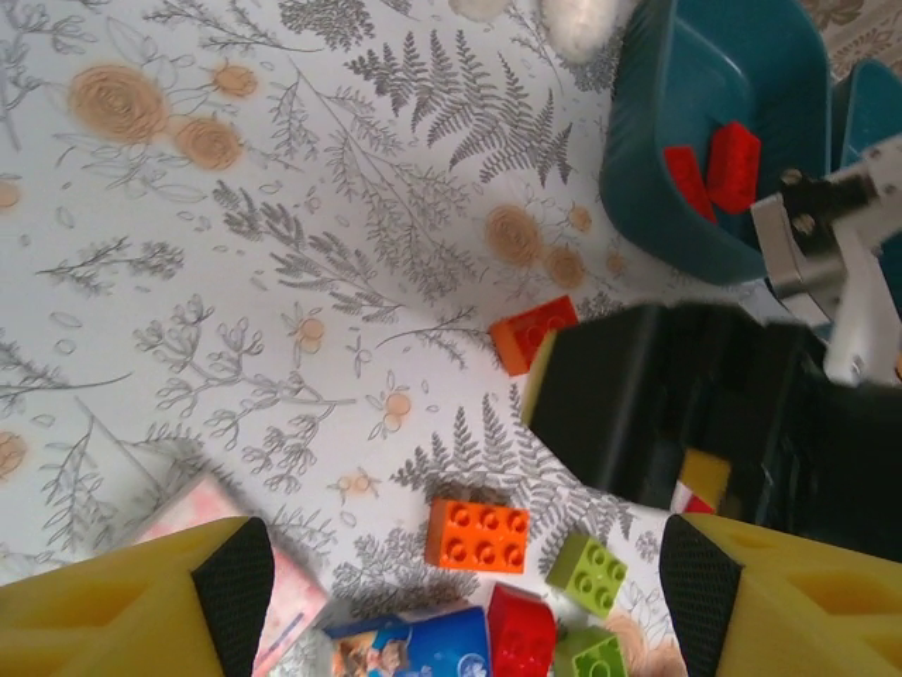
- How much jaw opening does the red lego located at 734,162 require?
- approximately 3.7 cm
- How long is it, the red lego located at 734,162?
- approximately 6.9 cm
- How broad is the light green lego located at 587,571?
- approximately 3.6 cm
